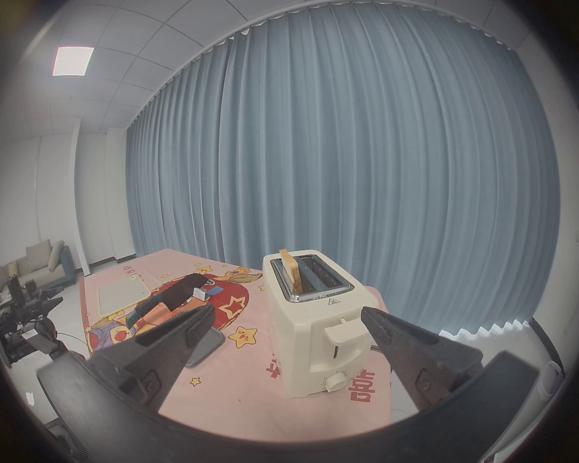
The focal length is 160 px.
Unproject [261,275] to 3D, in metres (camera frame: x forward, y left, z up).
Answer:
(0.559, 0.106, -0.160)

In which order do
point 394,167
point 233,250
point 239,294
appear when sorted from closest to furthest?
point 239,294 → point 394,167 → point 233,250

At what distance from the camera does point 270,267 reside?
0.272 metres

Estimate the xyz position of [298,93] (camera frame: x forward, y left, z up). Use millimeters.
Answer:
(838, -60, 932)

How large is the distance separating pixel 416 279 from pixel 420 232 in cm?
31.7

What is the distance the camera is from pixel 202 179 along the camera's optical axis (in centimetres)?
124.8

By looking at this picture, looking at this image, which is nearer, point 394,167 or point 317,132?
point 394,167

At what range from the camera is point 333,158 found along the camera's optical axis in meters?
0.871

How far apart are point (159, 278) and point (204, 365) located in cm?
46.9

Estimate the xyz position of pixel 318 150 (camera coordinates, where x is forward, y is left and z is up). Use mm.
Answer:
(854, -172, 480)

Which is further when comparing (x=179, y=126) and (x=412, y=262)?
(x=179, y=126)

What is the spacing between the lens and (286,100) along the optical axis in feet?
2.792

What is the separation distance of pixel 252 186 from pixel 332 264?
3.292ft

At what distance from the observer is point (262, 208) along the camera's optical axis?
3.550 feet

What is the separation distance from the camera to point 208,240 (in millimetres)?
1371

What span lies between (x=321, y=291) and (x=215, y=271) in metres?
0.525

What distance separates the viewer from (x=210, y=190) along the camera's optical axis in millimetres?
1233

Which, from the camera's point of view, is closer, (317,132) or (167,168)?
(317,132)

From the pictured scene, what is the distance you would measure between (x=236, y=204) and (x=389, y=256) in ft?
3.753

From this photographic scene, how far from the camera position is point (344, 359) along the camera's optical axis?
6.23 inches

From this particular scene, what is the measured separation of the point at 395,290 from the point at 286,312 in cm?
104.5

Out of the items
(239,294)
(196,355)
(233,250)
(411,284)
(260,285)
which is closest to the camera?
(196,355)

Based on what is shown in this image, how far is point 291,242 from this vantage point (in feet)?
3.460
